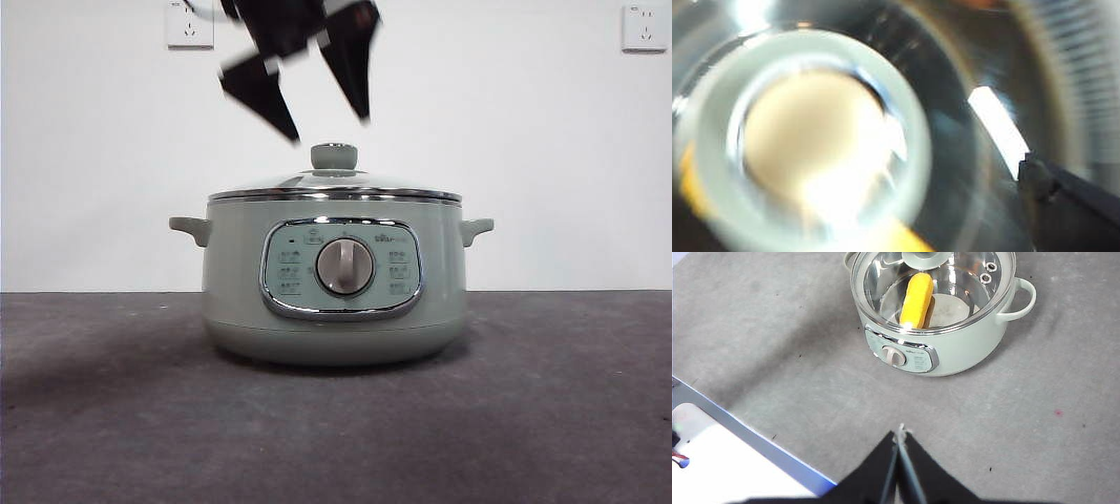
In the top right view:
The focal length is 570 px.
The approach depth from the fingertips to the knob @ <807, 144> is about 1.9 cm.
